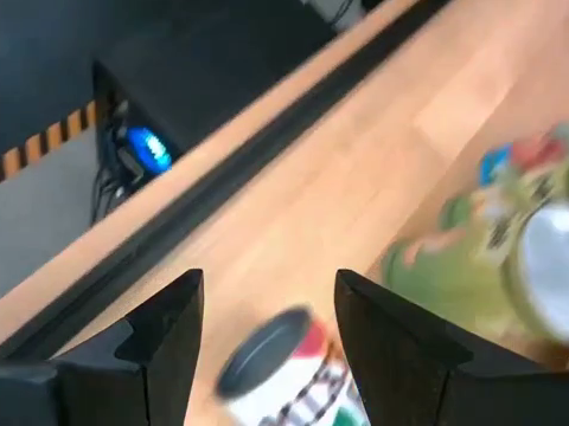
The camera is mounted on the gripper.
The side of the gripper that the can at column 285, row 385 is on is the right.
The forward distance from the fingertips along the approach axis to the can at column 285, row 385 is 3.7 centimeters.
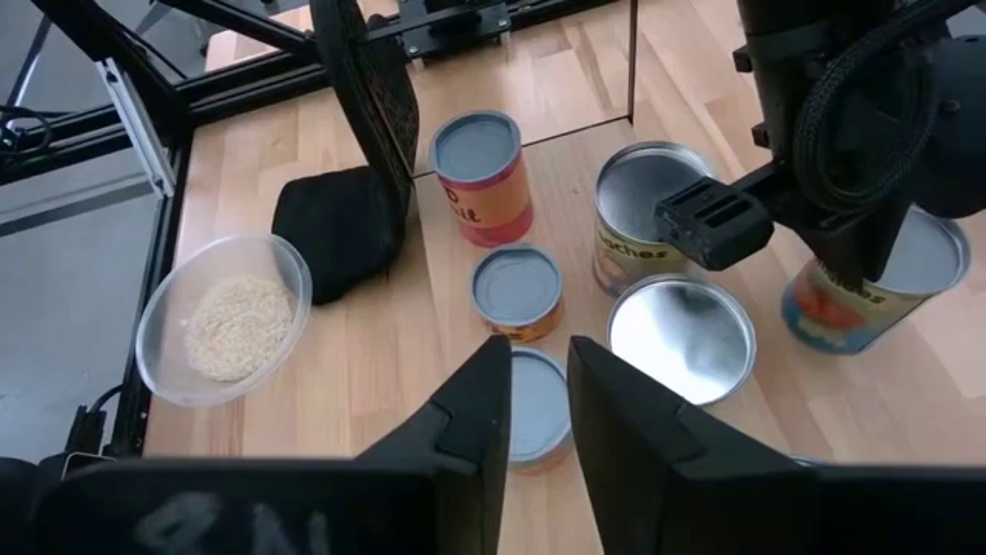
The side of the gripper that the can at column 478, row 159 is on is the left.
The forward distance from the fingertips along the approach axis to the can at column 478, row 159 is 25.6 centimeters.
